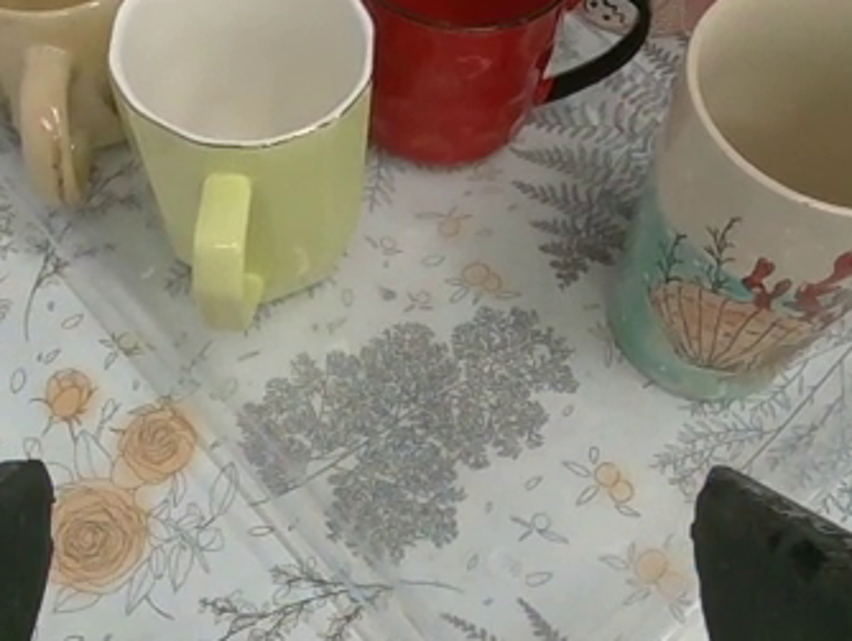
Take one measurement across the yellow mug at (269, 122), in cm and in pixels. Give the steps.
Real span ≈ 7.6 cm
Opposite edges: (145, 172), (368, 83)
Span in pixels = √((368 − 145)² + (172 − 83)²) = 240 px
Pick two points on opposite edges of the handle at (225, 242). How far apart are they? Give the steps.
Real span ≈ 4.9 cm
Opposite edges: (219, 174), (233, 331)
Span in pixels = √((233 − 219)² + (331 − 174)²) = 158 px
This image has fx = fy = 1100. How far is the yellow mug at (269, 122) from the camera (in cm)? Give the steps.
Distance = focal length × real span / span in pixels = 1100 × 7.6 / 240 = 34.8 cm
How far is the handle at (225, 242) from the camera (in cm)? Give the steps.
Distance = focal length × real span / span in pixels = 1100 × 4.9 / 158 = 34.1 cm
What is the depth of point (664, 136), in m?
0.34
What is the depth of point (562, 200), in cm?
46.2
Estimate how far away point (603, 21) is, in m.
0.51
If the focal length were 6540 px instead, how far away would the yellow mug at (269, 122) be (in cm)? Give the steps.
Distance = focal length × real span / span in pixels = 6540 × 7.6 / 240 = 207.1 cm
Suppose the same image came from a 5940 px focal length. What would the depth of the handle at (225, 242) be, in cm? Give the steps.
Distance = focal length × real span / span in pixels = 5940 × 4.9 / 158 = 184.2 cm
